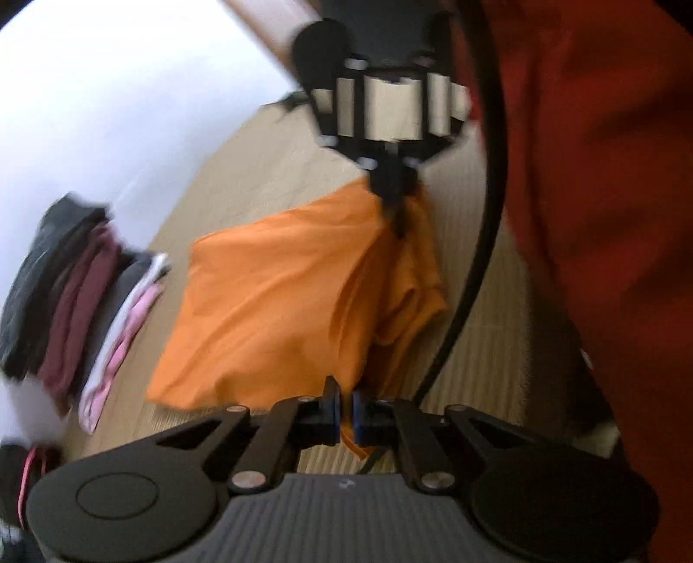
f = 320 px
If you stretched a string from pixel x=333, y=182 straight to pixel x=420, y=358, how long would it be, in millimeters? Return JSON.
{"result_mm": 233}
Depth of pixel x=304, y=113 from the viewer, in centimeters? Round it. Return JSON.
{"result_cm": 57}
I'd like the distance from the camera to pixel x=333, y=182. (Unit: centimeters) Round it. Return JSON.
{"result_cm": 34}
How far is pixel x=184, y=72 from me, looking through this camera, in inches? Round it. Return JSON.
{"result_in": 29}
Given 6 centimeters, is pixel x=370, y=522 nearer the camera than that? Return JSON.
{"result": true}
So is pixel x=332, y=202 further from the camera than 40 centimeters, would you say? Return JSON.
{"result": false}
